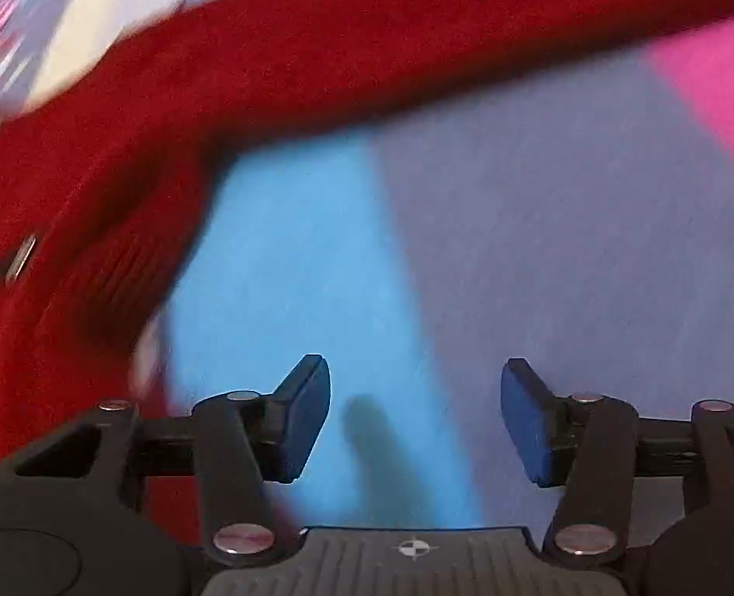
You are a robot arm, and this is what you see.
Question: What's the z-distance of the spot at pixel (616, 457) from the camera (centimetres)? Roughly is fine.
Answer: Close to 8 centimetres.

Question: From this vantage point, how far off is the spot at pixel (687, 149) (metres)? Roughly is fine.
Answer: Approximately 0.17 metres.

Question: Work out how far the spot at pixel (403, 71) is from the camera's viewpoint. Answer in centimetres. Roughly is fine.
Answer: Close to 22 centimetres.

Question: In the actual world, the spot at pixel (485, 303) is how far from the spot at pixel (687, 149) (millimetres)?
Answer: Best guess: 90 millimetres.

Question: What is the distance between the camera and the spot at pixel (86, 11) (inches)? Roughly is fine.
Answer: It's about 20 inches away.

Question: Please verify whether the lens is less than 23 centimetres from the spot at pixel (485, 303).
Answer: yes

